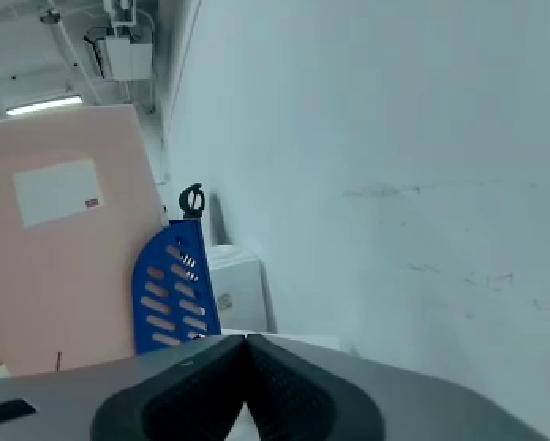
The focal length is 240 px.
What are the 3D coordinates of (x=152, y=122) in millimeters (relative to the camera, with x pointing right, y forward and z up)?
(-2792, 4817, 2287)

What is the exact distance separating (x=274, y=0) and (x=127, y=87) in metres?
4.386

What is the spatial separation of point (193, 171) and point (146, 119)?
4033 mm

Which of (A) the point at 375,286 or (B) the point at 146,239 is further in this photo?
(A) the point at 375,286

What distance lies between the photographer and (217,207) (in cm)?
142.1

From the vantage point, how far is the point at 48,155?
6.54 inches

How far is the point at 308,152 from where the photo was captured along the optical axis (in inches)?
21.60

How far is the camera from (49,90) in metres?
2.810

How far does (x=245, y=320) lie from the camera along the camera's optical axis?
2.931 feet

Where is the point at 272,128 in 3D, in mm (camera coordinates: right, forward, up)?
(-3, 674, 269)

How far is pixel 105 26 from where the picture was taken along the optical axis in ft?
6.095

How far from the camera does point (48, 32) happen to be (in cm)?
177.2

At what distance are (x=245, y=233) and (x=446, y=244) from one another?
825 millimetres

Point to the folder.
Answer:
(43, 258)

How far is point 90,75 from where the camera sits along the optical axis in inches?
106.95

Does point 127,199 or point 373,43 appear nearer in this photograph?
point 127,199

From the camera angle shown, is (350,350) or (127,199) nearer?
(127,199)

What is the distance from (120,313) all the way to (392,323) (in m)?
0.429
